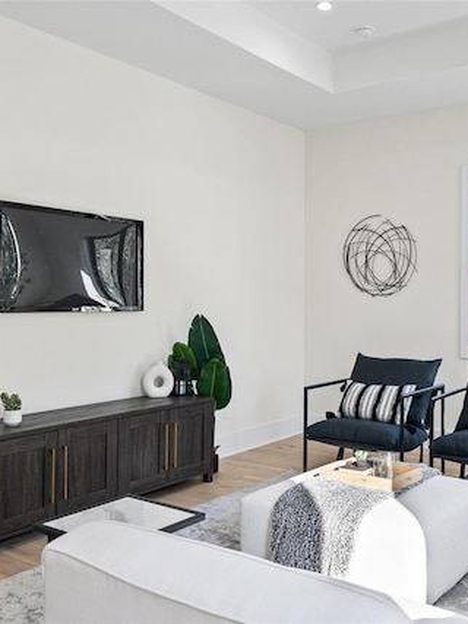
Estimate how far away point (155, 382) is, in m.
4.555
